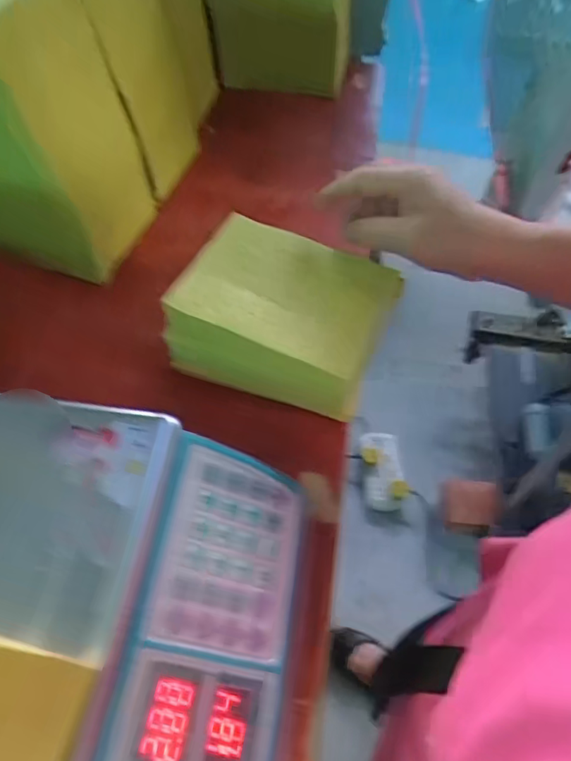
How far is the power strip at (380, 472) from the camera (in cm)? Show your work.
Edges: (378, 432), (389, 513)
True span ≈ 22.0 cm
Span in the image = sqrt((389 - 378)^2 + (513 - 432)^2) = 82 px
Focal length ≈ 520 px
Distance from the camera = focal length * true span / span in the image = 520 * 22.0 / 82 = 139.5 cm
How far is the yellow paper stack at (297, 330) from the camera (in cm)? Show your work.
Edges: (170, 285), (371, 356)
True span ≈ 17.7 cm
Span in the image = sqrt((371 - 170)^2 + (356 - 285)^2) = 213 px
Distance from the camera = focal length * true span / span in the image = 520 * 17.7 / 213 = 43.2 cm
